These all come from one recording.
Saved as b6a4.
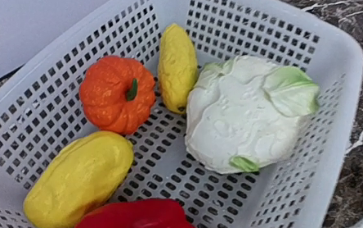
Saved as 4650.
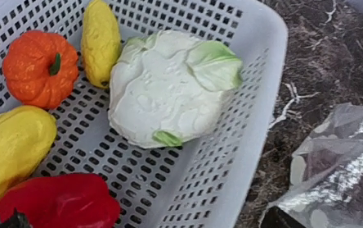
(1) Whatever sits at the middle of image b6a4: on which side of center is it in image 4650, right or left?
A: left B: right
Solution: A: left
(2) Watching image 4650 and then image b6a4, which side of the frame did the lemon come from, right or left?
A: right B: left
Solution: B: left
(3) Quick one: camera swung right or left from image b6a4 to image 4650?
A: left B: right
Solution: B: right
